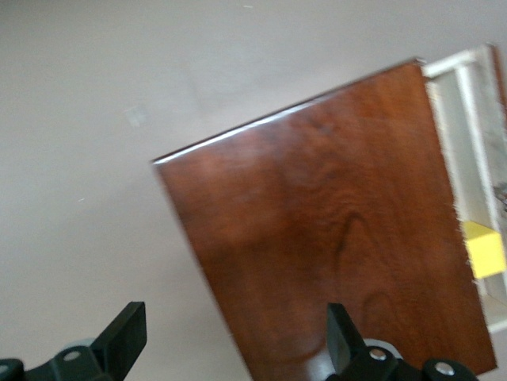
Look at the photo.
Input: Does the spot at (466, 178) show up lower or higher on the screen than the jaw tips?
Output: Higher.
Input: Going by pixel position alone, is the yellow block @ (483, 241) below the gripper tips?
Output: No.
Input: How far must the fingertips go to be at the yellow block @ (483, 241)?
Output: About 329 mm.
